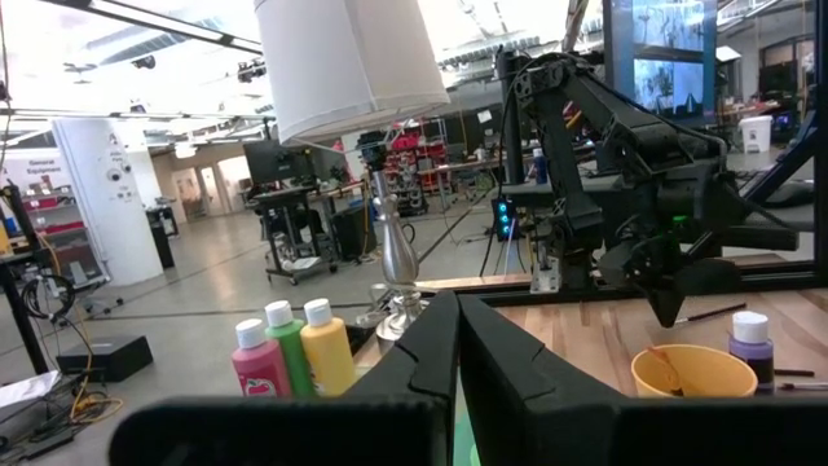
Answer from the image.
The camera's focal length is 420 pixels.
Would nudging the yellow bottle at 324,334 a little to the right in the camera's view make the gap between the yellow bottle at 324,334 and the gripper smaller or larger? smaller
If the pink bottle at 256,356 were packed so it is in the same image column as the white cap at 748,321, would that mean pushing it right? yes
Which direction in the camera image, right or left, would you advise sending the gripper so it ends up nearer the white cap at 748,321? right
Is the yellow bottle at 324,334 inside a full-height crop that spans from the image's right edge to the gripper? no
